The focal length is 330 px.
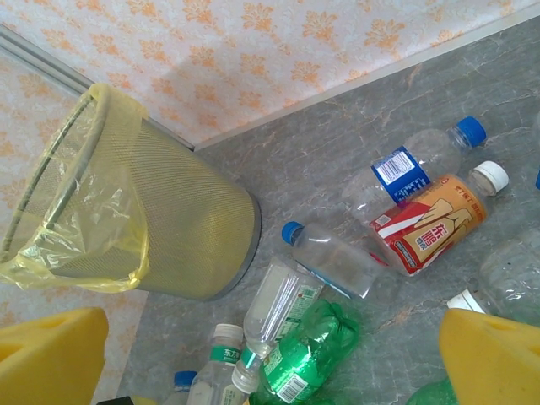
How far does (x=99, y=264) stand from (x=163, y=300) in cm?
30.7

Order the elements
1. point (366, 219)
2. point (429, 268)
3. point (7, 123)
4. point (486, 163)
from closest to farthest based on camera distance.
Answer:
point (486, 163) → point (429, 268) → point (366, 219) → point (7, 123)

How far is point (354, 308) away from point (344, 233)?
0.095 m

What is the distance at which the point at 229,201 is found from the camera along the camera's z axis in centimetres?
50.0

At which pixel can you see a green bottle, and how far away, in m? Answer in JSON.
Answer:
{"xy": [312, 346], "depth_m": 0.329}

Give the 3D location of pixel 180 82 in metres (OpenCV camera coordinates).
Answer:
(-0.187, -0.237, 0.664)

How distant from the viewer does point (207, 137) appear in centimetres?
82.8

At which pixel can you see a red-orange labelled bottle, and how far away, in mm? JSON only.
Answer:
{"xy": [430, 224], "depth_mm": 299}

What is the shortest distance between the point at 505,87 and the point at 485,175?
0.425ft

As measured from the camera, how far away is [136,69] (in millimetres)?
653

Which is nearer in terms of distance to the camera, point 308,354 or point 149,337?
point 308,354

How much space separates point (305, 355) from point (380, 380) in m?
0.078

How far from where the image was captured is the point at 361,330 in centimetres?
35.8

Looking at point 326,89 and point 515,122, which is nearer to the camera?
point 515,122

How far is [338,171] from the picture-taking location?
1.560 ft

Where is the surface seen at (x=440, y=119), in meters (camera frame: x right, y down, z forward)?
(0.204, -0.098, 0.401)

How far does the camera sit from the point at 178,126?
81.1 centimetres

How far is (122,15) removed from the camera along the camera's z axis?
1.775 ft

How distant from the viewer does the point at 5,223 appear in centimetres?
59.4
